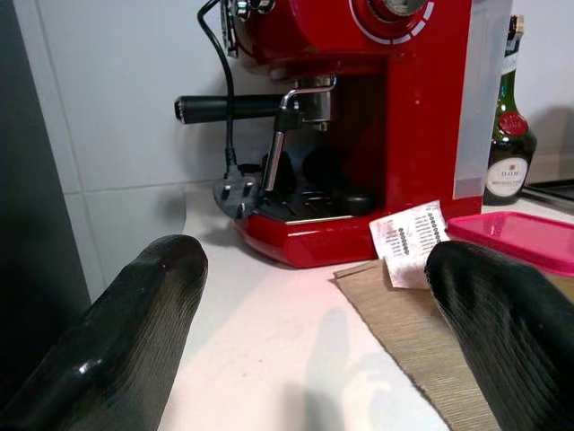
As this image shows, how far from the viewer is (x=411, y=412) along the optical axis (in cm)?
18.2

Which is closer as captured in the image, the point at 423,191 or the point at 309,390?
the point at 309,390

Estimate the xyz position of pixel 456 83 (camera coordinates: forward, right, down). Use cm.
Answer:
(32.3, 14.9, -11.8)

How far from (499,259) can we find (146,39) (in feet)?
1.703

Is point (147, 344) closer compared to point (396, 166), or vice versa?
point (147, 344)

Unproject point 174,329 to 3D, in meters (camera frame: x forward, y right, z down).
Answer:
(0.080, -0.025, 0.025)

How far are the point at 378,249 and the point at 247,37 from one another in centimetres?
22.9

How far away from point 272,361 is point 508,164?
0.420 metres

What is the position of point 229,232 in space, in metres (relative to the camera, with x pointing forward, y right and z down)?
(0.456, -0.075, 0.021)

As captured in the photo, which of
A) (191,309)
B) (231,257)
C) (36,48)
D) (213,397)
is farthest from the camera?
(36,48)

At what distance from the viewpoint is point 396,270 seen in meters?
0.307

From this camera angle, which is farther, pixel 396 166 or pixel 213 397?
pixel 396 166

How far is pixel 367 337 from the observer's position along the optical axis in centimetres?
24.2

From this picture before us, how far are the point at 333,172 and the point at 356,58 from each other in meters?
0.169

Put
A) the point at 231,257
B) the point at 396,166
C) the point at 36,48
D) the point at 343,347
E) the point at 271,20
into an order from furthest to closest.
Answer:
1. the point at 36,48
2. the point at 231,257
3. the point at 396,166
4. the point at 271,20
5. the point at 343,347

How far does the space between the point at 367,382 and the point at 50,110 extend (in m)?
0.510

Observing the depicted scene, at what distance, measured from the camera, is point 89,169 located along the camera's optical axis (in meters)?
0.510

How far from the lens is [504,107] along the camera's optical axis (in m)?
0.477

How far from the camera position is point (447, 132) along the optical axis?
1.101 feet

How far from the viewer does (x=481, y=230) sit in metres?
0.222

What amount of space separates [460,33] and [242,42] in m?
0.192

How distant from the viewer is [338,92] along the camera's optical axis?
385mm

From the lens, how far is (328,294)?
0.299 m
